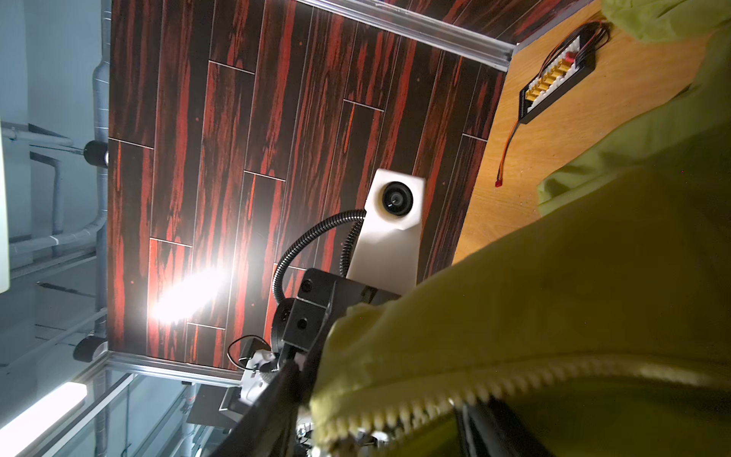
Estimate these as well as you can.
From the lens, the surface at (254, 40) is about 628 mm away.
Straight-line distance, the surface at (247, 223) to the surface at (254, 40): 437 mm.
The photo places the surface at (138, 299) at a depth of 740 mm.
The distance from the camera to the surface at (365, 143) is 697 mm.
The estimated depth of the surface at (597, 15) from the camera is 387 mm.
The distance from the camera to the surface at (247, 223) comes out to 717 mm.
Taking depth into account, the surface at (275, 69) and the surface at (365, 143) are 283 mm apart.
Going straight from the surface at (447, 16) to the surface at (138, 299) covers 1083 mm.
